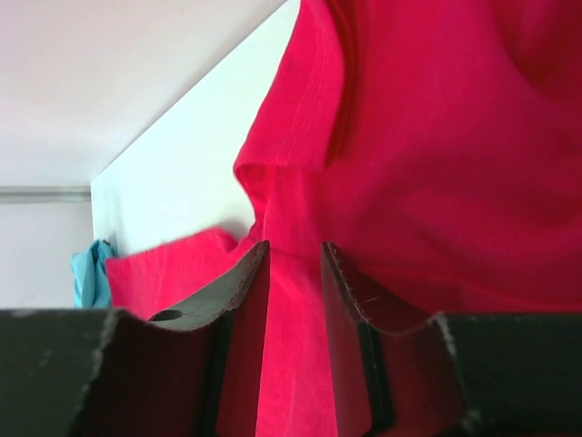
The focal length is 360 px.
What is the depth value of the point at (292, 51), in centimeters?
16 cm.
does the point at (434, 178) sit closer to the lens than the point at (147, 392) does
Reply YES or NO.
NO.
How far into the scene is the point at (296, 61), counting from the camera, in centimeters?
16 cm.
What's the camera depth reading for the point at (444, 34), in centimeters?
11 cm.
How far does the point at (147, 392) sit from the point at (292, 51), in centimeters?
14 cm.
